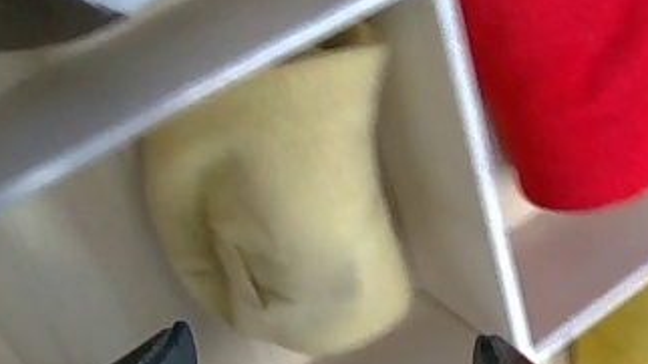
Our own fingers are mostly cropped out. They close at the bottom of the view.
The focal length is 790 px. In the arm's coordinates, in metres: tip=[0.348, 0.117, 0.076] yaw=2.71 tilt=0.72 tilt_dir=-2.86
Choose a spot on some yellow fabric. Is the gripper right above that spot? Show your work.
Yellow fabric: pixel (266, 198)
Going straight down, the gripper lands at: (242, 269)
Error right in the image ≈ 0.003 m
Error up in the image ≈ 0.019 m
Image right, in the arm's axes = (cos(yaw), sin(yaw)) = (cos(2.71), sin(2.71)) = (-0.908, 0.418)
Image up, in the arm's axes = (-sin(yaw), cos(yaw)) = (-0.418, -0.908)
Move = error right × image right + error up × image up = 0.003 × (-0.908, 0.418) + 0.019 × (-0.418, -0.908) = (-0.011, -0.016) m
Goal = tip + move = (0.348, 0.117) + (-0.011, -0.016) = (0.337, 0.101) m
Length of the move = √((-0.011)² + (-0.016)²) = 0.019 m
Lined up (within 0.02 m)? 0.019 < 0.02, so yes
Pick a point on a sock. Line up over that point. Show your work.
Sock: pixel (570, 9)
Going straight down, the gripper lands at: (242, 269)
Error right in the image ≈ 0.079 m
Error up in the image ≈ 0.053 m
Image right, in the arm's axes = (cos(yaw), sin(yaw)) = (cos(2.71), sin(2.71)) = (-0.908, 0.418)
Image up, in the arm's axes = (-sin(yaw), cos(yaw)) = (-0.418, -0.908)
Move = error right × image right + error up × image up = 0.079 × (-0.908, 0.418) + 0.053 × (-0.418, -0.908) = (-0.094, -0.015) m
Goal = tip + move = (0.348, 0.117) + (-0.094, -0.015) = (0.254, 0.102) m
Length of the move = √((-0.094)² + (-0.015)²) = 0.095 m
Lined up before moving (within 0.02 m)? 0.095 ≥ 0.02, so no
